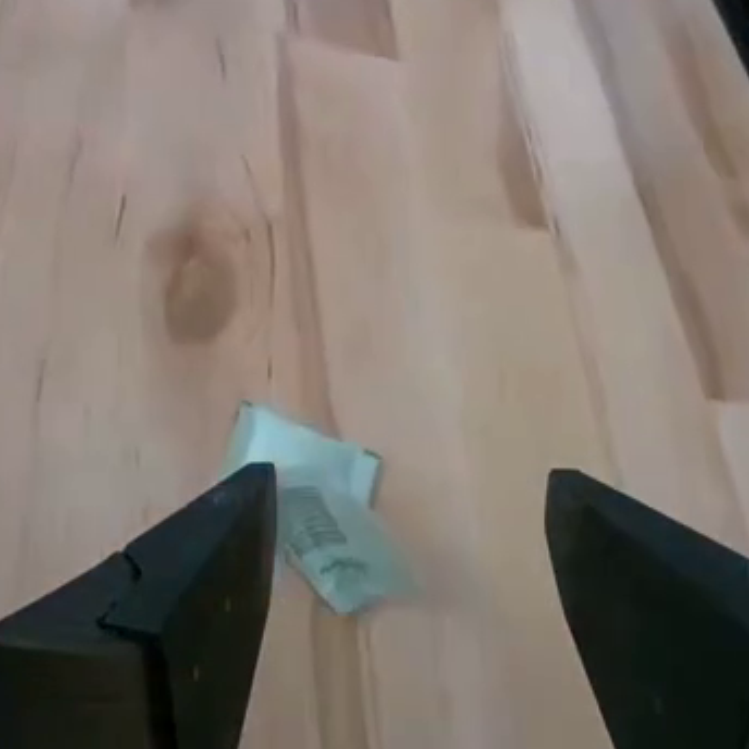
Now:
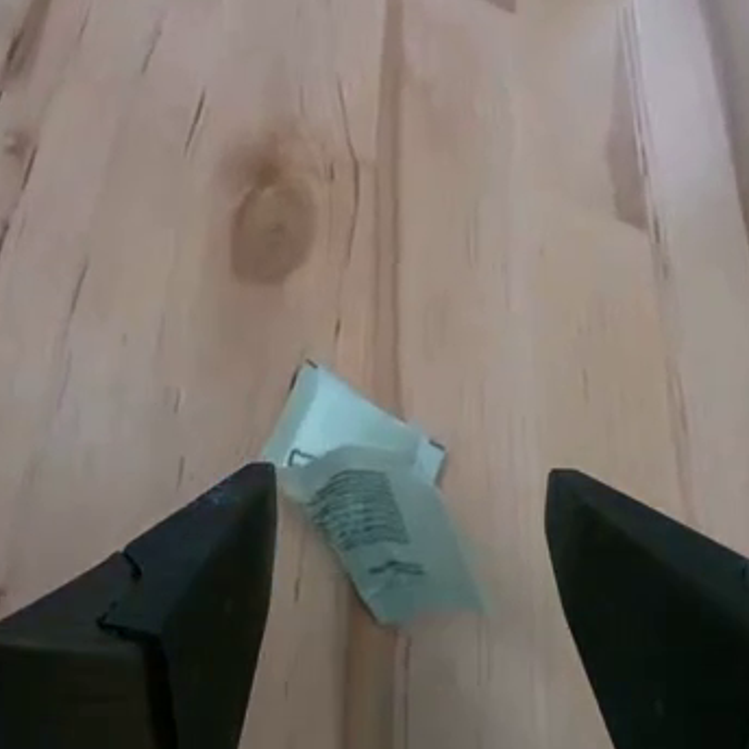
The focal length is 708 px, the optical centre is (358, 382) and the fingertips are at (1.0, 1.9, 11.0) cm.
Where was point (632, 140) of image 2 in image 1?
[523, 149]
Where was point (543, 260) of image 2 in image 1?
[450, 275]
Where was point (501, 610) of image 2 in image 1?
[444, 592]
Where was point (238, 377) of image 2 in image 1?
[187, 426]
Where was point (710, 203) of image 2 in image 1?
[607, 193]
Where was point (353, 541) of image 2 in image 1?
[302, 547]
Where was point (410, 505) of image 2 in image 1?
[350, 510]
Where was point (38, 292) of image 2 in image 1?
[7, 387]
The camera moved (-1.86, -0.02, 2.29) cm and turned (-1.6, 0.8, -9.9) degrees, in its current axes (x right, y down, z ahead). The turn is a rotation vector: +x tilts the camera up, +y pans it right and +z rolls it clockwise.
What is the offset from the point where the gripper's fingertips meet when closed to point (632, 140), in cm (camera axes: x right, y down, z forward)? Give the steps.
In image 1: (523, 149)
Lens distortion: small
Corrected for the turn = (523, 149) rotated by (1.6, -0.8, 9.9) degrees = (554, 159)
Shift in x = 554 - 632 = -78 px
Pixels from centre = 554 - 358 = 196 px
Depth = (focal length * move right - pixels from centre * move ahead) / shift = (708 * (-1.86) - 196 * 2.29) / (-78) = (-1316.88 - 448.84) / (-78) = -1765.72 / (-78) = 22.6 cm
Right of the camera = (x - centre x) * depth / focal length = (632 - 358) * 22.6 / 708 = 8.7 cm
Down from the camera = (y - centre y) * depth / focal length = (140 - 382) * 22.6 / 708 = -7.7 cm
Offset = (right, down, depth) - fingertips = (8.7, -7.7, 22.6) - (1.0, 1.9, 11.0) = (7.7, -9.6, 11.6) cm
If I closed now, would that point be between the fingertips? no
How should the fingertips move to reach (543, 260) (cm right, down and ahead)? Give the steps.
In image 1: (450, 275)
Lens distortion: small
Corrected for the turn = (450, 275) rotated by (1.6, -0.8, 9.9) degrees = (459, 272)
Shift in x = 459 - 543 = -84 px
Pixels from centre = 459 - 358 = 101 px
Depth = (focal length * move right - pixels from centre * move ahead) / shift = (708 * (-1.86) - 101 * 2.29) / (-84) = (-1316.88 - 231.29) / (-84) = -1548.17 / (-84) = 18.4 cm
Right of the camera = (x - centre x) * depth / focal length = (543 - 358) * 18.4 / 708 = 4.8 cm
Down from the camera = (y - centre y) * depth / focal length = (260 - 382) * 18.4 / 708 = -3.2 cm
Offset = (right, down, depth) - fingertips = (4.8, -3.2, 18.4) - (1.0, 1.9, 11.0) = (3.8, -5.1, 7.4) cm
If I closed now, would that point be between the fingertips? no
